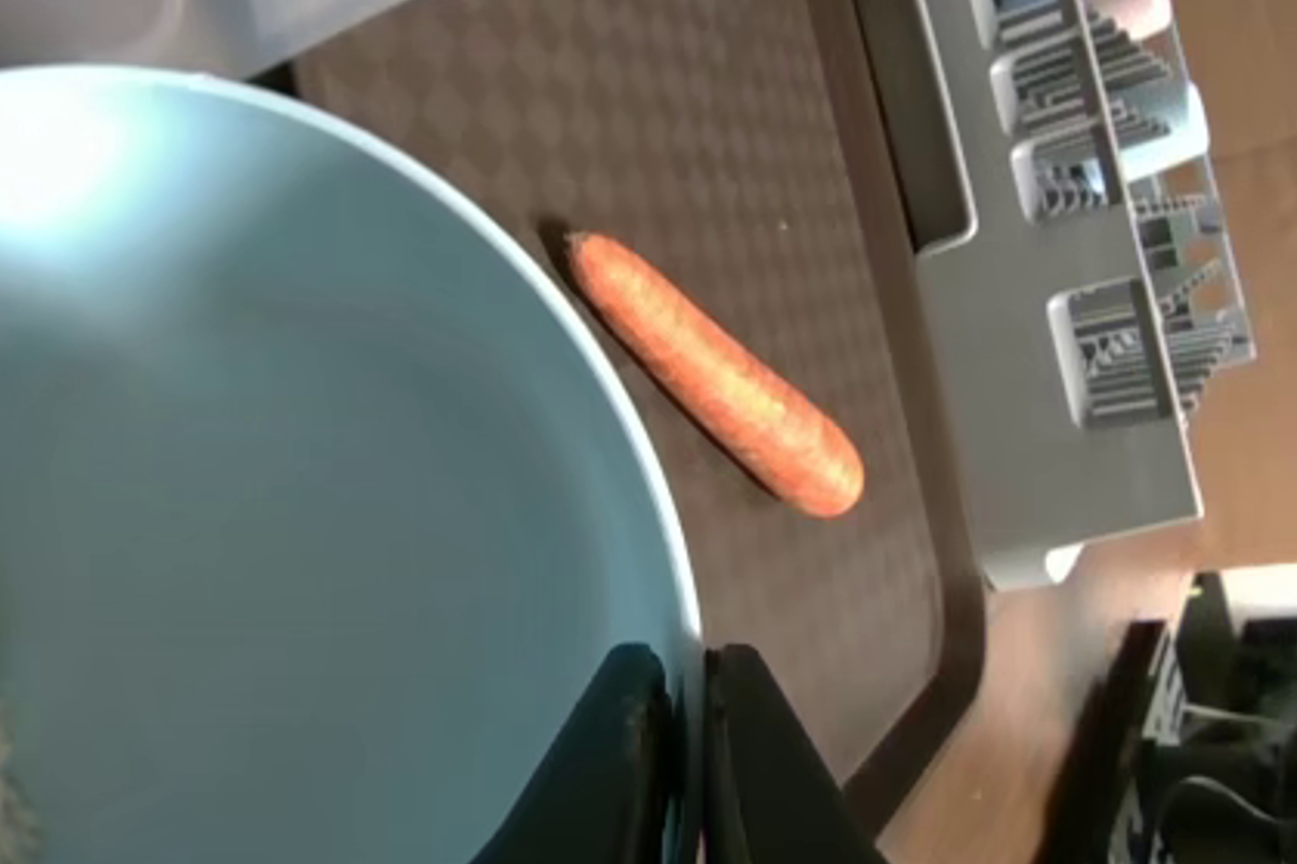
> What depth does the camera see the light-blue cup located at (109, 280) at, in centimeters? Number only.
12.0
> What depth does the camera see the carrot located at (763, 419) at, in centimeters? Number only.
28.6
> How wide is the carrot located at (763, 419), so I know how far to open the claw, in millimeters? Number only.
23
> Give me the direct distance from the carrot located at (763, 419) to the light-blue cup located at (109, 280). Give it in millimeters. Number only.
191
